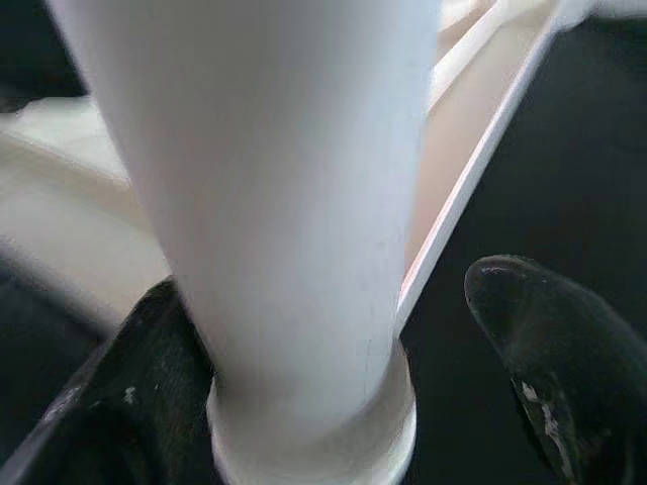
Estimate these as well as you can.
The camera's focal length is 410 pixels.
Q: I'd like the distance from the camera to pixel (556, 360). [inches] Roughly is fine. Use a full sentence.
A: Measured from the camera, pixel (556, 360) is 3 inches away.
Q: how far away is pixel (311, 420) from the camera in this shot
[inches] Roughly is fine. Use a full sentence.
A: From the lens, pixel (311, 420) is about 3 inches away.
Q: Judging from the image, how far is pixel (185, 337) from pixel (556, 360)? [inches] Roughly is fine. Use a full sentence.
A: The distance separating pixel (185, 337) and pixel (556, 360) is roughly 2 inches.
